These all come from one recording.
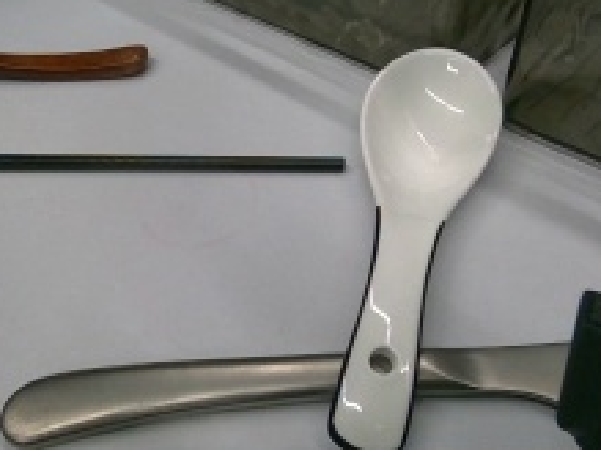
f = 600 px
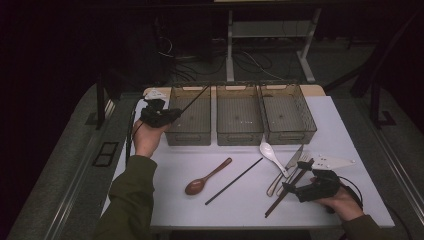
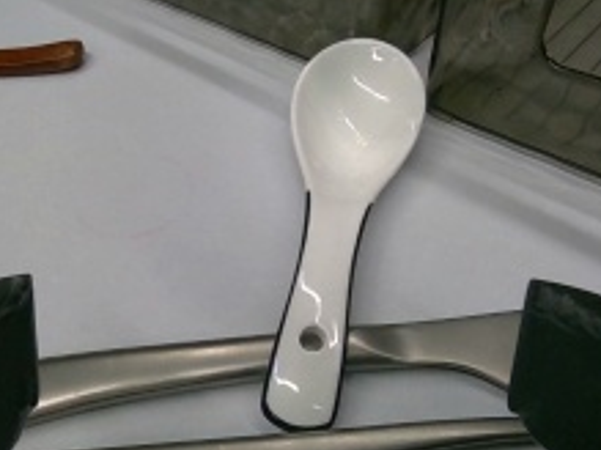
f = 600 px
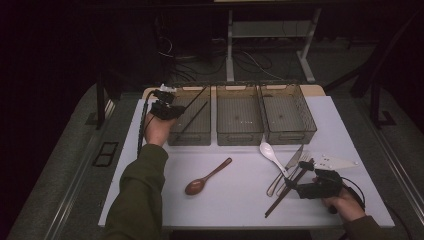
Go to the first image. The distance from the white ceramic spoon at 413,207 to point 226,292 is 5.7 cm.
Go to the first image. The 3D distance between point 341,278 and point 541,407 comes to 5.8 cm.
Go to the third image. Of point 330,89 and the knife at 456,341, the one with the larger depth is point 330,89.
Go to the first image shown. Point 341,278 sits 16.9 cm from the camera.
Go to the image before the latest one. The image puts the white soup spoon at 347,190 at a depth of 17.5 cm.
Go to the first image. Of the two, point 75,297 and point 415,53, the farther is point 415,53.
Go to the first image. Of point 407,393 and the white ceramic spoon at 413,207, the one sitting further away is the white ceramic spoon at 413,207.
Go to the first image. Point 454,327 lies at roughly 15.9 cm from the camera.
